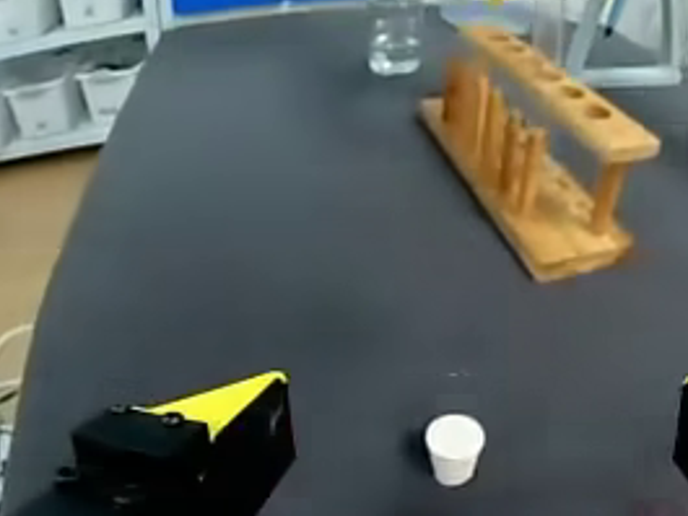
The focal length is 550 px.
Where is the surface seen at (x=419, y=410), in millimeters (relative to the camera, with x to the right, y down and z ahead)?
(32, 70, 244)

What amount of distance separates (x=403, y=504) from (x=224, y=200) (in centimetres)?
25.9

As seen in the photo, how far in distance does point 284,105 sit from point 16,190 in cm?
197.2

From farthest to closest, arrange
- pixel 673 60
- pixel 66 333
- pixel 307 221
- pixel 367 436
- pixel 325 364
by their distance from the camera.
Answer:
pixel 673 60, pixel 307 221, pixel 66 333, pixel 325 364, pixel 367 436

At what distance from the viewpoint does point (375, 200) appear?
1.254 feet

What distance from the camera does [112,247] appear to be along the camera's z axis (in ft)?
1.178

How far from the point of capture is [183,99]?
1.832 feet

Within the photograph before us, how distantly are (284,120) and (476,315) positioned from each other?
0.291 metres

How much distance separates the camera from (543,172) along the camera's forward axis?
36.7cm

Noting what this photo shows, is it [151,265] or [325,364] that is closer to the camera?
[325,364]

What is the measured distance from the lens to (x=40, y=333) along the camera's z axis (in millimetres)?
297

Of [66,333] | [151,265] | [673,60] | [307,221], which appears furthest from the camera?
[673,60]

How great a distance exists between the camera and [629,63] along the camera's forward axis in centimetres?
59.4

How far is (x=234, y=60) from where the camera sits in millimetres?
649

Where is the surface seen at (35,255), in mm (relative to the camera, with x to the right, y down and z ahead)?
(-1068, 25, 1660)

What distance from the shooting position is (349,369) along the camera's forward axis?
267 millimetres

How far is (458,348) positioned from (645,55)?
582 millimetres

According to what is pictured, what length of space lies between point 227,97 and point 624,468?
497 millimetres

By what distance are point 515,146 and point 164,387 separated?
252 millimetres

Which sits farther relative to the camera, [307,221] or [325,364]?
[307,221]

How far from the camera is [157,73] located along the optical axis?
632 mm

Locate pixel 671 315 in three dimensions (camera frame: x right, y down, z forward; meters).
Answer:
(0.179, 0.037, 0.266)

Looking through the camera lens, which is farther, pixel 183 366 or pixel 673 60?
pixel 673 60
